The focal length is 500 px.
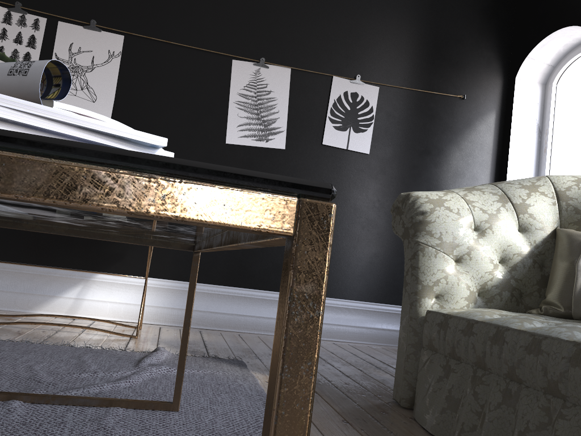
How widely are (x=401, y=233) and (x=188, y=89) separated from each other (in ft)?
7.33

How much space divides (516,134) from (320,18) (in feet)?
6.34

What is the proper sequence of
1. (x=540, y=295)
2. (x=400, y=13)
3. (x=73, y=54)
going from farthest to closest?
(x=400, y=13) → (x=73, y=54) → (x=540, y=295)

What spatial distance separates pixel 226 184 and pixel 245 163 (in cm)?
363

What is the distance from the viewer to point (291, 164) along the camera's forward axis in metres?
3.95

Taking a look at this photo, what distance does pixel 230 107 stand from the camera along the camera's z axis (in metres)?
3.86

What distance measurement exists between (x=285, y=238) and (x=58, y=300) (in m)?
3.58

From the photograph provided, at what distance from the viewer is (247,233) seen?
491 millimetres

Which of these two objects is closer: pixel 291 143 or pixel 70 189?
pixel 70 189

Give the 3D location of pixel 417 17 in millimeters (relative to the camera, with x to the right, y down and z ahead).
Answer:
(1078, -1790, 4275)

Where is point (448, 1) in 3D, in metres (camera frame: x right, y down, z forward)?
(1.37, -1.96, 4.35)

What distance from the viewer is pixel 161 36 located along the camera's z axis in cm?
377

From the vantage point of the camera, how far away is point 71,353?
90.6 inches

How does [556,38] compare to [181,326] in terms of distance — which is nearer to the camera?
[181,326]

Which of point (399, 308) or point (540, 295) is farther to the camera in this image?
point (399, 308)

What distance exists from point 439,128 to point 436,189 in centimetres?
53

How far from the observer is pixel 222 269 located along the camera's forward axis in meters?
3.79

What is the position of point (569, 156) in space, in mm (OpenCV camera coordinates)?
(2263, -577, 4082)

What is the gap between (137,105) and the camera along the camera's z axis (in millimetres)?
3708

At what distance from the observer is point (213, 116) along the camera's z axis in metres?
3.83

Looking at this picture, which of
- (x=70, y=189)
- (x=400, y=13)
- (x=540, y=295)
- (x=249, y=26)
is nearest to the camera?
(x=70, y=189)

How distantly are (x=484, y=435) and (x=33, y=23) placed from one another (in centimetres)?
379

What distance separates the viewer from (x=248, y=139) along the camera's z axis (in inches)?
153
